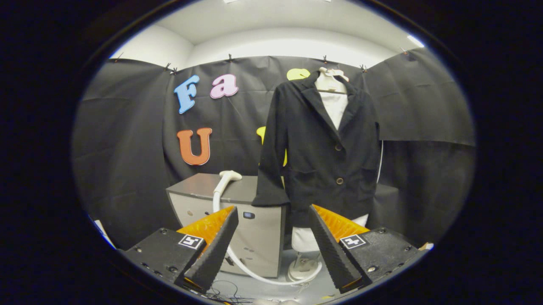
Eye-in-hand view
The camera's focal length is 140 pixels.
Q: How far does the grey cabinet near x=199, y=186 lie from the point of view of this shot in metres?
A: 0.535m
Q: Calculate the distance from the black jacket near x=322, y=148 to the point at x=252, y=205. (in metres)
A: 0.324m
Q: Distance from camera to the black jacket near x=322, y=148: does it exceed 1m? (yes/no)
A: No
Q: Say which is nearer to the lens: the point at x=300, y=216 or the point at x=270, y=114.
A: The point at x=300, y=216
Q: The point at x=309, y=174 — depth in metres?
A: 0.426m
Q: What's the distance to the point at x=316, y=105 from the camera position in metres?
A: 0.428m
